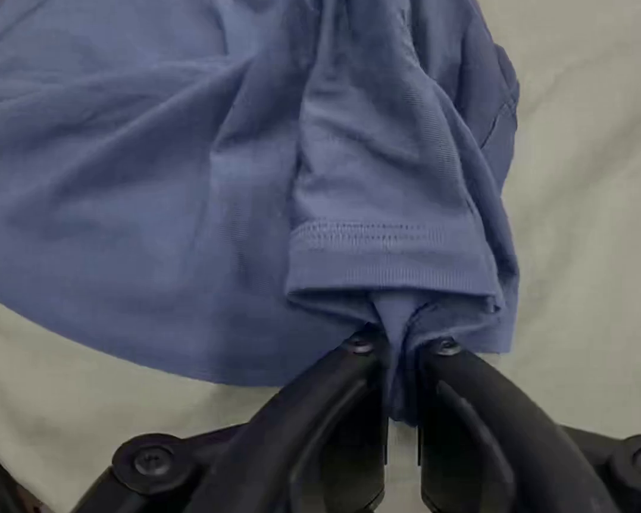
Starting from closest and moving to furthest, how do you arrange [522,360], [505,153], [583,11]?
[522,360] → [505,153] → [583,11]

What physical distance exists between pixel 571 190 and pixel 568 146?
0.087 feet

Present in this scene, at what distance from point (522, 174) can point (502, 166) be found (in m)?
0.011

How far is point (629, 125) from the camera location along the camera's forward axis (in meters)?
0.130

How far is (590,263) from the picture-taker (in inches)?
4.67

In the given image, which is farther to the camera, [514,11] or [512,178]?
[514,11]

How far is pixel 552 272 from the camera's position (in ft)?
0.395

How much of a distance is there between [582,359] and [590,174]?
93 millimetres

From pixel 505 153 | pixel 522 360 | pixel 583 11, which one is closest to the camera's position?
pixel 522 360

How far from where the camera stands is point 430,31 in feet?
0.424

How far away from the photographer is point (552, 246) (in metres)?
0.123

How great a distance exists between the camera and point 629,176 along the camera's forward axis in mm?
124

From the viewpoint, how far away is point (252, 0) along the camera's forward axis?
0.528 ft

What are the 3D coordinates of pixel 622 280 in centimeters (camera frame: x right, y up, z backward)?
(13.6, -2.0, -11.4)

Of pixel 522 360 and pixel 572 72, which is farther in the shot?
pixel 572 72

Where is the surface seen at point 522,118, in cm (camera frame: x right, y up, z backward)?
(10.2, 6.8, -14.0)

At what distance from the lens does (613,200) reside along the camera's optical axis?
12.3 centimetres

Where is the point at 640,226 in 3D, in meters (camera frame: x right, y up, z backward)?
(0.159, 0.006, -0.118)

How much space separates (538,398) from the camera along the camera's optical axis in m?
0.111

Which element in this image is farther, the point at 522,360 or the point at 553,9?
the point at 553,9

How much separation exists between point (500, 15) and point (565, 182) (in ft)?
0.430

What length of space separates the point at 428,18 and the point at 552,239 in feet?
0.405

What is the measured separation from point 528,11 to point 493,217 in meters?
0.186
